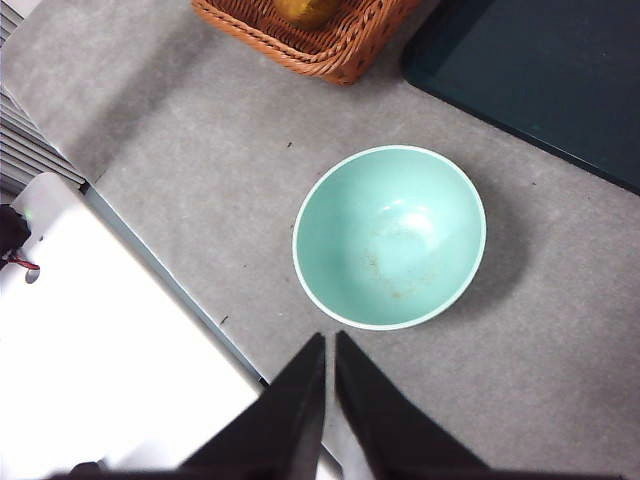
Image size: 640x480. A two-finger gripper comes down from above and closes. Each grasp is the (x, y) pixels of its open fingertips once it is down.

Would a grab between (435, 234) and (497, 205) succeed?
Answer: Yes

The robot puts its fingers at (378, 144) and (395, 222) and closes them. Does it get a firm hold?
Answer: Yes

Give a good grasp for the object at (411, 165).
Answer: [[307, 305], [364, 266]]

